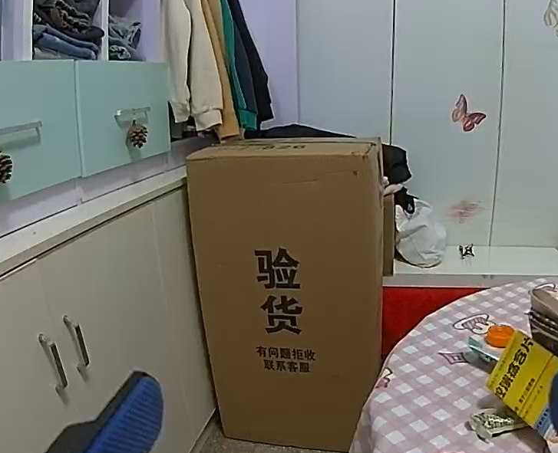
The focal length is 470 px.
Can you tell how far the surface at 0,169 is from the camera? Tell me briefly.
Roughly 65.7cm.
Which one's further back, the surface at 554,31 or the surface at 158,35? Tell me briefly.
Probably the surface at 554,31.
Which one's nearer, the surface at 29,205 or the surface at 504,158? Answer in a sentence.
The surface at 29,205 is the nearer one.
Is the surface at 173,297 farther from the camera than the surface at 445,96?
No.
